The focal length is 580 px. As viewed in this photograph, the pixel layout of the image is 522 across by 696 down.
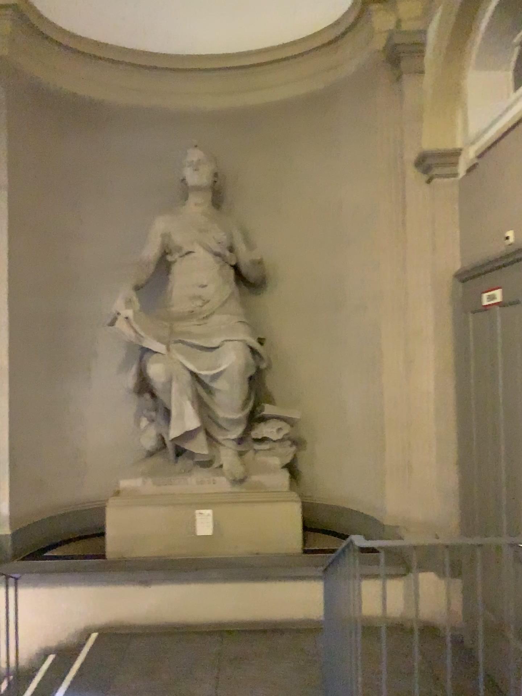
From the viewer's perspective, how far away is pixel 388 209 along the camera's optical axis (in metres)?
4.94

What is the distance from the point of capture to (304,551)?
4953 mm

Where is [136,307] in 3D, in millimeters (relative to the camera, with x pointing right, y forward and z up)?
(-1040, 4859, 279)

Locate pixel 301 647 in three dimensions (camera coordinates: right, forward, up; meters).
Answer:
(0.31, 4.25, -2.25)

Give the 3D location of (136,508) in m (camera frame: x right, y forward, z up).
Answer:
(-1.02, 4.76, -1.38)

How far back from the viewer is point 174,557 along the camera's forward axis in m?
4.78

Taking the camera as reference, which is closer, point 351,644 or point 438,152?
point 351,644

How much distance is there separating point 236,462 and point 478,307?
2364mm

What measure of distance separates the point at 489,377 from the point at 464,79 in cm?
227

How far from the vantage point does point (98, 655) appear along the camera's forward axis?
4156 millimetres

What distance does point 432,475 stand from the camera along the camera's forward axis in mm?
4656

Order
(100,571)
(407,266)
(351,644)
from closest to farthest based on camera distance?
(351,644) → (100,571) → (407,266)

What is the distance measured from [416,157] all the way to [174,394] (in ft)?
9.04

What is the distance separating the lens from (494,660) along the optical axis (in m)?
3.69

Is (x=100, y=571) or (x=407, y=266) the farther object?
(x=407, y=266)

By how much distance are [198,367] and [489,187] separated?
254 centimetres

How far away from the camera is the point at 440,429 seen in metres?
4.59

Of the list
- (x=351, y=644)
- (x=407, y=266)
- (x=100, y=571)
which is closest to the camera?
(x=351, y=644)

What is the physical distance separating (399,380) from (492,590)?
1772 millimetres

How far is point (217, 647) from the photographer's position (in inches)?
169

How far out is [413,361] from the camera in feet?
15.6

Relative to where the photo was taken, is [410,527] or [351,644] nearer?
[351,644]

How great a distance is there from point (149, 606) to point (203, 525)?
74cm
